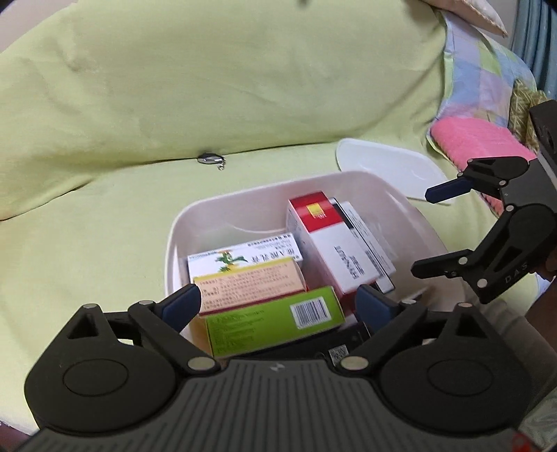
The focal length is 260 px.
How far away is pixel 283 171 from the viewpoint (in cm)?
54.5

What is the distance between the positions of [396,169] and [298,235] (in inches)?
15.32

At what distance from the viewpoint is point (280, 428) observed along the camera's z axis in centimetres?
3.8

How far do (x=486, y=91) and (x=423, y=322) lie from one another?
912mm

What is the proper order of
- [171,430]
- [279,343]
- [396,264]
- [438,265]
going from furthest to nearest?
1. [396,264]
2. [279,343]
3. [438,265]
4. [171,430]

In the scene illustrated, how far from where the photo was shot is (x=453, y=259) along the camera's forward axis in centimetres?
16.8

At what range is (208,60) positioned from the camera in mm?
423

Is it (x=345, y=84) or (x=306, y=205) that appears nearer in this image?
(x=306, y=205)

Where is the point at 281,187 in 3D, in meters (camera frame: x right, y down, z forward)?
(0.002, -0.047, 0.305)

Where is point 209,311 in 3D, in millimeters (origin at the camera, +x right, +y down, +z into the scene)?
(-64, 75, 224)

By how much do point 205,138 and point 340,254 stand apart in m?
0.429

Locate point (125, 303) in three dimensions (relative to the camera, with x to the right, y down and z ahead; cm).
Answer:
(-23.0, 11.3, 33.3)

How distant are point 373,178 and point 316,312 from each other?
20.1 cm

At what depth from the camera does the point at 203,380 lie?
0.051m

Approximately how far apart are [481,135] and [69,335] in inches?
34.93

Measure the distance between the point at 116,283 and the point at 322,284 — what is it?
1.046 feet

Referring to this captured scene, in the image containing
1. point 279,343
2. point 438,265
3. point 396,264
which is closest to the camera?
point 438,265

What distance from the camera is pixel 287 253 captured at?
0.288 metres

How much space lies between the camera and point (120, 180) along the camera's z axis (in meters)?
0.534

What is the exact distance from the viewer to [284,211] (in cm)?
32.8

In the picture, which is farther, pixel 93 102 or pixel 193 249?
pixel 93 102

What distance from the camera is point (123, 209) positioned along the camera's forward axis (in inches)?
18.42

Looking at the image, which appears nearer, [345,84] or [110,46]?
[110,46]
